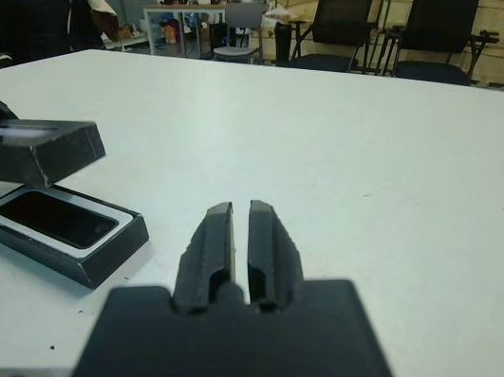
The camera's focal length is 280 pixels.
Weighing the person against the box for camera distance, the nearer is the box.
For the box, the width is 2.1 in.
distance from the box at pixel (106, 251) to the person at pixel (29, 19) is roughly 74.5 in
